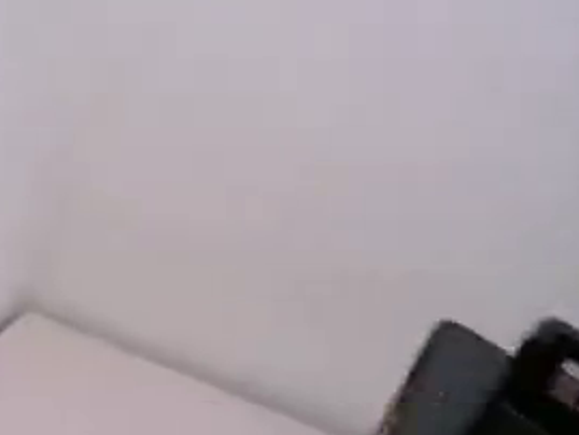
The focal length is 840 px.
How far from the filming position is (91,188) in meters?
0.990

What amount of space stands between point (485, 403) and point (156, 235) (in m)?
0.815

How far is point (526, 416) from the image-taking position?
21.9 cm

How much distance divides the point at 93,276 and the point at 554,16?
1.875 ft

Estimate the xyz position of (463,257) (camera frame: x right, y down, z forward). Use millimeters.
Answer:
(185, 46, 950)

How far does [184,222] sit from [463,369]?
79.5 centimetres

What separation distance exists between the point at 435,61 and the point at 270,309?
12.79 inches

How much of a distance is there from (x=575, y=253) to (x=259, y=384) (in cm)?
38.3

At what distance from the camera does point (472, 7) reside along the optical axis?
88.5cm

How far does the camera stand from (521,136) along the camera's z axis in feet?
2.988

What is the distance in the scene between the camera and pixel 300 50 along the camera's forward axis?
918 mm

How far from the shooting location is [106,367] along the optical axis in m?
0.968

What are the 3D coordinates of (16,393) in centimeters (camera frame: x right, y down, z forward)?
(-29.0, 18.5, 85.1)

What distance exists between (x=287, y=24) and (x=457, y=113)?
0.642 ft

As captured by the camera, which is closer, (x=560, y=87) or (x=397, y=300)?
(x=560, y=87)

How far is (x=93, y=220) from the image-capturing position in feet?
3.286

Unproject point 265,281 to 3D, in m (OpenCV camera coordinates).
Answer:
(-0.029, 0.075, 0.992)

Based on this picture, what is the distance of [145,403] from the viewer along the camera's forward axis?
92.1 centimetres

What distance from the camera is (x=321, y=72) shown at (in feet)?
3.016

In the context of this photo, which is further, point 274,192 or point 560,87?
point 274,192
